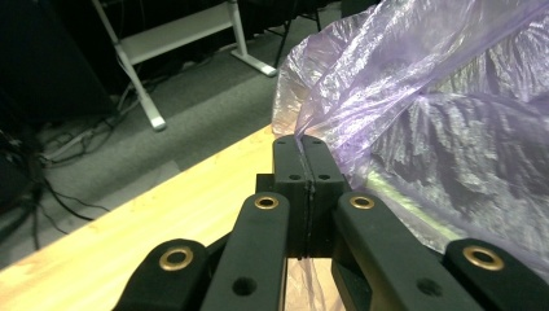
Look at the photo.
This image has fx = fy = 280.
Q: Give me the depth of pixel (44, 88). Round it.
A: 137 centimeters.
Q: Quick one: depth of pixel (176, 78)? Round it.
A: 196 centimeters.
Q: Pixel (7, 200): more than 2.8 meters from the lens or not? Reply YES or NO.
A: NO.
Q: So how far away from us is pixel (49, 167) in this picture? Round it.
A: 145 centimeters.
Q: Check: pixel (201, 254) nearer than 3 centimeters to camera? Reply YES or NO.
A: NO.
